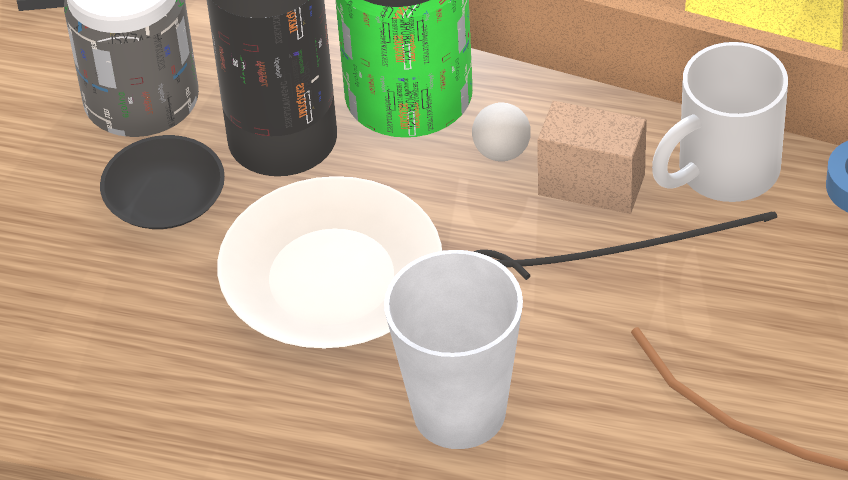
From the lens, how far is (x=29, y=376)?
1.711 m

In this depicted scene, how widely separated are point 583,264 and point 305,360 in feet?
0.640

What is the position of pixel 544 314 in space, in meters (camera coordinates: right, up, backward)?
(0.078, -0.048, -1.726)

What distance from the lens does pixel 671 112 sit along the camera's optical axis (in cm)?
183.8

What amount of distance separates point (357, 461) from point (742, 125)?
0.333m

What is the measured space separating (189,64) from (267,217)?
0.131 meters

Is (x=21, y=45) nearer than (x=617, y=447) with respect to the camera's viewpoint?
No

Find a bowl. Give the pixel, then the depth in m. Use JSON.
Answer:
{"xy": [162, 181], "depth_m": 1.812}

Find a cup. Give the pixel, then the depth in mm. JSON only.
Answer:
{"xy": [454, 321], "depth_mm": 1659}

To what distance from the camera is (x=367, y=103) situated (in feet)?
5.949

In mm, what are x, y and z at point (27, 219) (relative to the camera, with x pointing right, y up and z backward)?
(-267, 14, -1800)

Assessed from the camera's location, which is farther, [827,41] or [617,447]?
[827,41]

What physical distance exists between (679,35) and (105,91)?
0.389 meters

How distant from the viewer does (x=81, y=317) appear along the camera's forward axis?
1741mm

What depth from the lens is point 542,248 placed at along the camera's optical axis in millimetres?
1763

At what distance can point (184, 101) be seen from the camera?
183.7 cm

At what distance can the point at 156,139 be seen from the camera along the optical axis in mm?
1819

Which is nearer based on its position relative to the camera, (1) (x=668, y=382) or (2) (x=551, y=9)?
(1) (x=668, y=382)

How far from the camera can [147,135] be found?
183.7 centimetres
